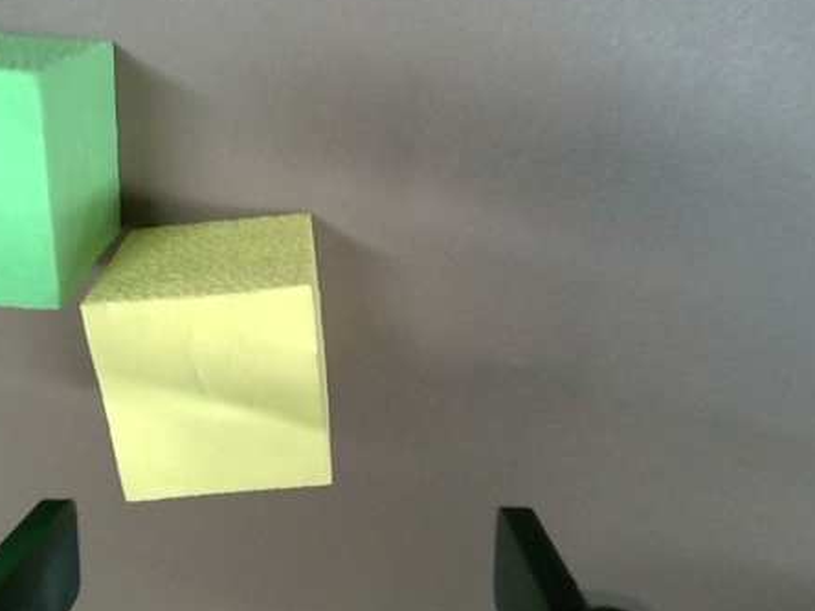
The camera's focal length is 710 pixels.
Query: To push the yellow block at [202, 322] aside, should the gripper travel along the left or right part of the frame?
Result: left
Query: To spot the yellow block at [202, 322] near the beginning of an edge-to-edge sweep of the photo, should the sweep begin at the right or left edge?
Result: left
